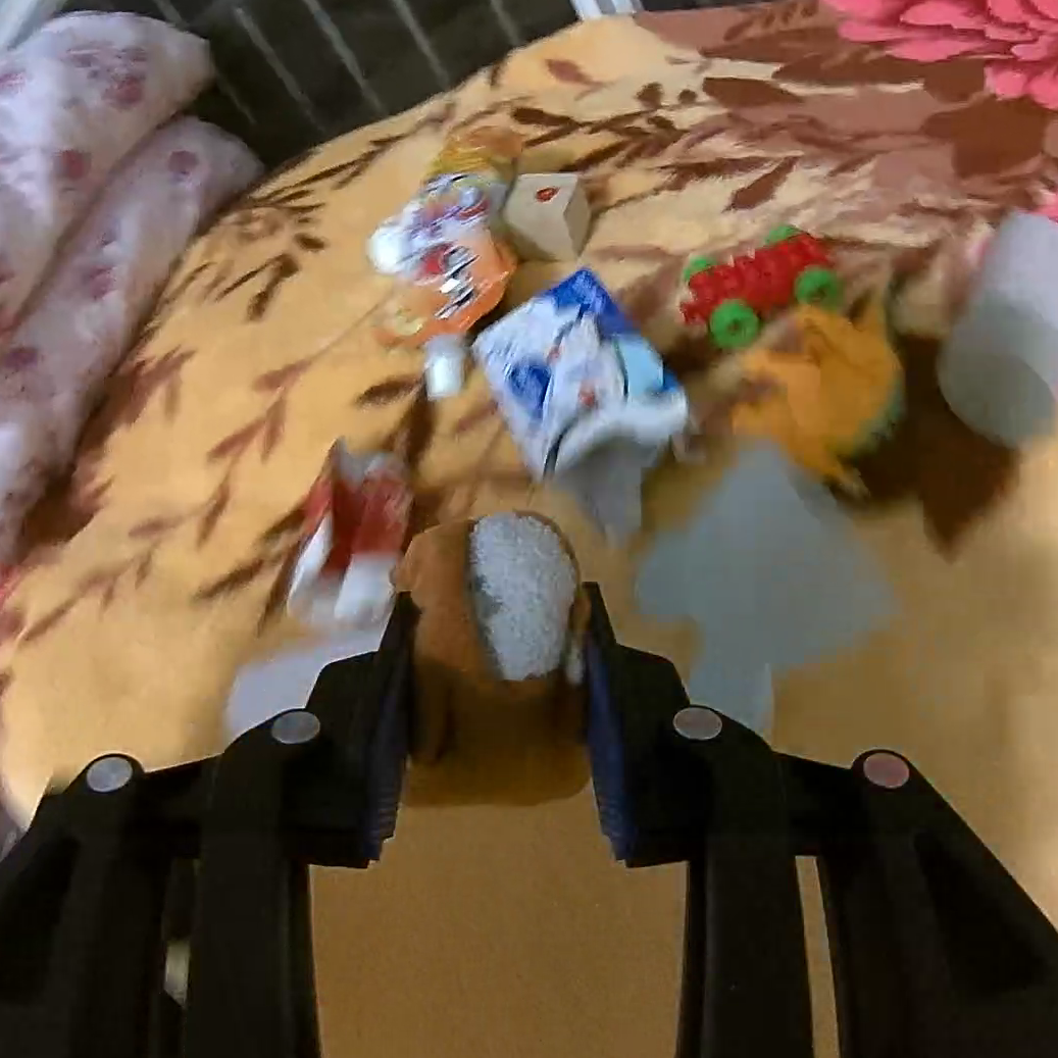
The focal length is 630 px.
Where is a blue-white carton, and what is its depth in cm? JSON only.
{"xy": [576, 367], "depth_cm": 21.0}
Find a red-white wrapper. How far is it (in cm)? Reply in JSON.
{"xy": [357, 531], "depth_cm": 23.6}
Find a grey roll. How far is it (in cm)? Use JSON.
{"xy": [1015, 326], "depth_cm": 14.5}
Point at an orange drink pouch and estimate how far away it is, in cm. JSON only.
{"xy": [449, 260], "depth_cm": 28.6}
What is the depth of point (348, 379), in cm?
32.7
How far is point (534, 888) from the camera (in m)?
0.14
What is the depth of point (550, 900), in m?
0.14
